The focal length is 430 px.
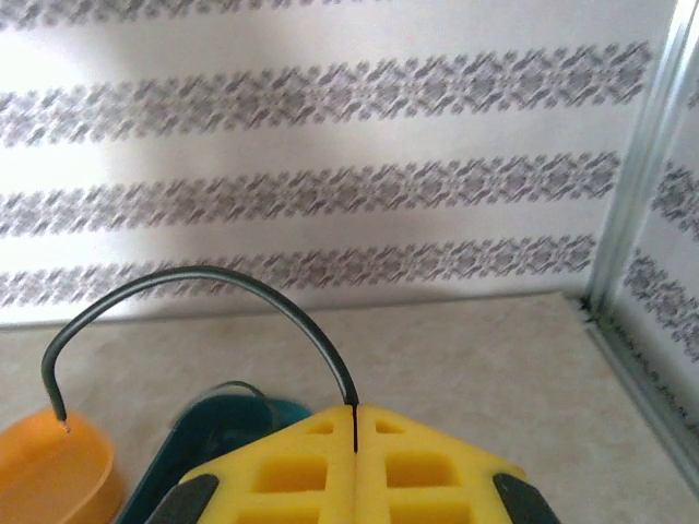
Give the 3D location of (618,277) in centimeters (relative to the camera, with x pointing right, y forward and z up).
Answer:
(41.6, 65.8, -1.7)

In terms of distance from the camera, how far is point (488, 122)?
1.842ft

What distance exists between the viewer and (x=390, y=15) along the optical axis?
1.617 ft

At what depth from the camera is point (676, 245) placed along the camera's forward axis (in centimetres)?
54.0

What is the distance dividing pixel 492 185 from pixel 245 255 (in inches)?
15.18

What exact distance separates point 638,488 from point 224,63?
2.183ft

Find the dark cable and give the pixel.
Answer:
(197, 272)

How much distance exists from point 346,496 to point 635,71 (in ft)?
2.104

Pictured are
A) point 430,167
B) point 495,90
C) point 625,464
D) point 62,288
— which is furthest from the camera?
point 62,288

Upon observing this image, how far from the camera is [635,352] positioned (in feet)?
2.046

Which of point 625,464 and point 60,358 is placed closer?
point 625,464

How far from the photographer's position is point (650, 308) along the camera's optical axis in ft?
1.967

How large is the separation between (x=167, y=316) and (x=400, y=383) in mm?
417

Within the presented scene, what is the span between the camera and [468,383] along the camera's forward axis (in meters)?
0.571

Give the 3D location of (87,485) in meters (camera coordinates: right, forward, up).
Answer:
(-0.299, 0.486, -0.250)

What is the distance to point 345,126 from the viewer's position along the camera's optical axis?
0.564 meters

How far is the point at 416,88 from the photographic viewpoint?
0.538 m

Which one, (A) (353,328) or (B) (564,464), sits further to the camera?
(A) (353,328)
